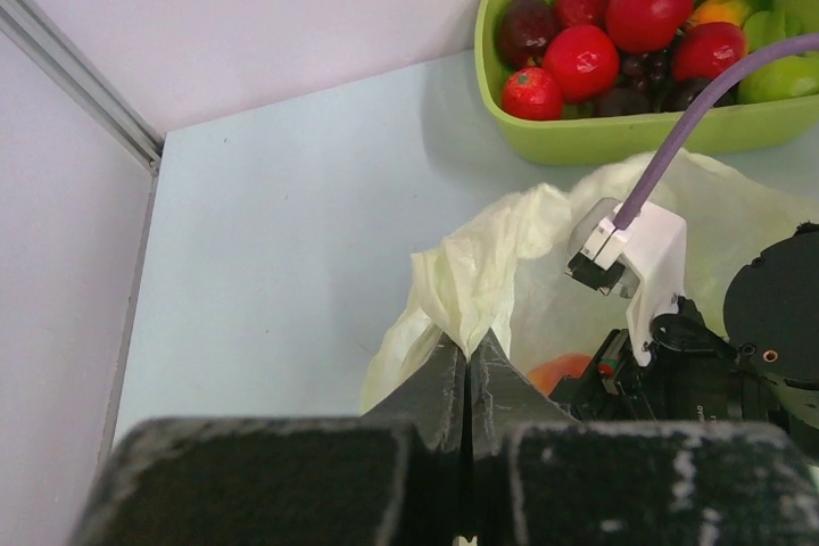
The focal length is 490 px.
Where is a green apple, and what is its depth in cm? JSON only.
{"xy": [796, 76], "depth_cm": 44.3}
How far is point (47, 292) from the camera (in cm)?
46.2
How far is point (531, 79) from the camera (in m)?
0.493
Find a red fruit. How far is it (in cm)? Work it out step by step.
Location: (581, 59)
Endpoints: (556, 79), (612, 43)
Size in the image = √((612 - 556)² + (79 - 43)²) = 67 px
Physical size ≈ 6.8 cm
Distance = focal length × physical size / size in the image = 490 × 6.8 / 67 = 49.7 cm
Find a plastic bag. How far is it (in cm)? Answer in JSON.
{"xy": [542, 312], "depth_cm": 37.5}
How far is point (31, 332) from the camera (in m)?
0.437
